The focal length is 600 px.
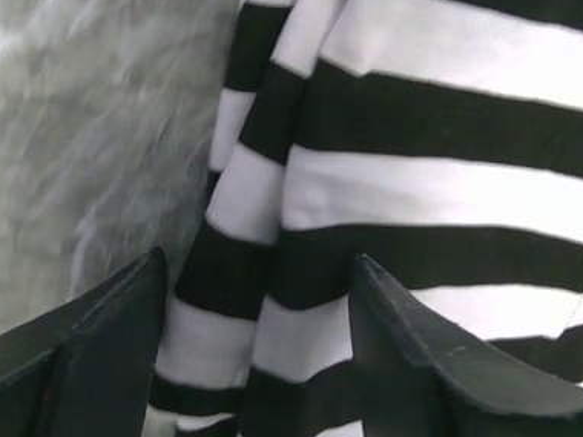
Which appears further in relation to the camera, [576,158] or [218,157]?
[576,158]

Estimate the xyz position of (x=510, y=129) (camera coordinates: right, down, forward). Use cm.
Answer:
(5.3, -2.2, 14.7)

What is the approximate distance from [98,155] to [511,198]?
105mm

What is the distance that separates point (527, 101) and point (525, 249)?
0.149 feet

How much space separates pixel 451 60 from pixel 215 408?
0.343 feet

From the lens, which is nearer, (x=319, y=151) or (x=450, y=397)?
(x=450, y=397)

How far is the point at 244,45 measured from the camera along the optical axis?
130 mm

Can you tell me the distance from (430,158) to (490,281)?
48mm

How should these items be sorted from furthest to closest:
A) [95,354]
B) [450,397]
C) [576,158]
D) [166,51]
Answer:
[576,158] → [166,51] → [95,354] → [450,397]

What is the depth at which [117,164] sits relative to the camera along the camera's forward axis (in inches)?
5.44

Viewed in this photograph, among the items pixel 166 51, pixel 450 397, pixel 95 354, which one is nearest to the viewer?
pixel 450 397

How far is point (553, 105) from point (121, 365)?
0.12 metres

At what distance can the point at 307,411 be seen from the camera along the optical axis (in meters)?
0.16

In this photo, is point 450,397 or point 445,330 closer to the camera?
point 450,397

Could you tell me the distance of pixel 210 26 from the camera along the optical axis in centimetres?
13.4

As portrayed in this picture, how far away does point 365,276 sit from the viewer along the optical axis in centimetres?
12.6

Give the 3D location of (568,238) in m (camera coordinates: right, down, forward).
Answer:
(0.080, 0.006, 0.175)

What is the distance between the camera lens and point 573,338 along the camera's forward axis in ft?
0.68

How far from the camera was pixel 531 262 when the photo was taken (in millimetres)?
174

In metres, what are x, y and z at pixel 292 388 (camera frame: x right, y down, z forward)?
(0.000, 0.043, 0.154)

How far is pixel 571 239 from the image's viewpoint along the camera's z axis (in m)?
0.18

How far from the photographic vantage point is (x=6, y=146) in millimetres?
127
